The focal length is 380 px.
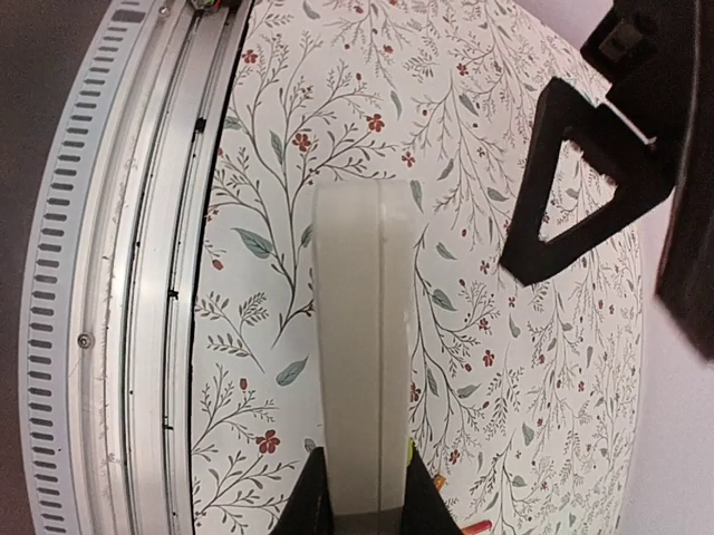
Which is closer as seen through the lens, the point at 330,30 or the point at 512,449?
the point at 330,30

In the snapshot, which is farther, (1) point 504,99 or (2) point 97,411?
(1) point 504,99

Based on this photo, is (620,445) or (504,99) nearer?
(504,99)

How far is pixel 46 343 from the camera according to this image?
19.4 cm

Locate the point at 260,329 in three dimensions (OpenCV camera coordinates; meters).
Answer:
(-0.071, 0.046, 0.267)

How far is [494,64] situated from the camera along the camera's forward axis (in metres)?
0.435

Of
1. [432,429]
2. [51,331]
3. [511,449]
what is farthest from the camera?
[511,449]

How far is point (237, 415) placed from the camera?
0.824 feet

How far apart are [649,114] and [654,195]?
32 millimetres

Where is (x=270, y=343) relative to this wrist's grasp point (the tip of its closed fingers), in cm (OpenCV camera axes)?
(-6.5, 0.4, 17.6)

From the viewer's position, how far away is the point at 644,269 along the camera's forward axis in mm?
580

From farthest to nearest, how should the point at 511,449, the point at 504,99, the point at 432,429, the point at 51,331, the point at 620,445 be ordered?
the point at 620,445, the point at 504,99, the point at 511,449, the point at 432,429, the point at 51,331

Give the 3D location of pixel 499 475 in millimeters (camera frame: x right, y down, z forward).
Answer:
(155, 231, 357)

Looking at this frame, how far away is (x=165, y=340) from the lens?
0.236m

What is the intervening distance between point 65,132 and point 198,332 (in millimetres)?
183

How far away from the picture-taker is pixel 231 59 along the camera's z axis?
0.912 feet

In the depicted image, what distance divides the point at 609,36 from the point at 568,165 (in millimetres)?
432

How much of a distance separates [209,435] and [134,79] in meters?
0.276

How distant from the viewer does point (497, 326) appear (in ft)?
1.225

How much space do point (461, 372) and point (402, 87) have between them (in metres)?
0.287

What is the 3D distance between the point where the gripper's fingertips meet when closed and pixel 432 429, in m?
0.259

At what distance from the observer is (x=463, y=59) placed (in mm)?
407

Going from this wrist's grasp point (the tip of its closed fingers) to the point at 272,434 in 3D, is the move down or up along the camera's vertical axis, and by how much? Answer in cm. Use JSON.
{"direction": "down", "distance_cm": 7.3}

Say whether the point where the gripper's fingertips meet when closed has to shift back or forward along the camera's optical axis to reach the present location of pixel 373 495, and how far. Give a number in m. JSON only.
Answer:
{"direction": "back", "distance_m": 0.030}

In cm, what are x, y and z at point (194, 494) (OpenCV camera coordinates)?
(-12.0, 16.7, 22.7)

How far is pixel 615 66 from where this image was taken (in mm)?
113

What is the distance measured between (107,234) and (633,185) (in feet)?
0.976
